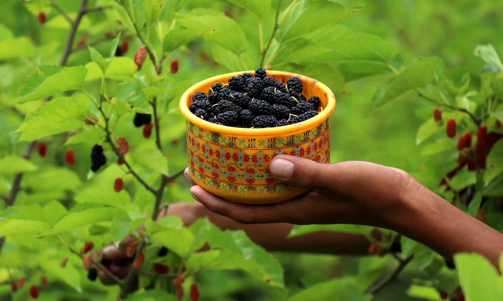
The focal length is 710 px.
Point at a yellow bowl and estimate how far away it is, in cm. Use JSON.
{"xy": [254, 148], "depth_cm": 55.5}
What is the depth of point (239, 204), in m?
0.59
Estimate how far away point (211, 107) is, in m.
0.60
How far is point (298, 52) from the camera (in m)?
0.66
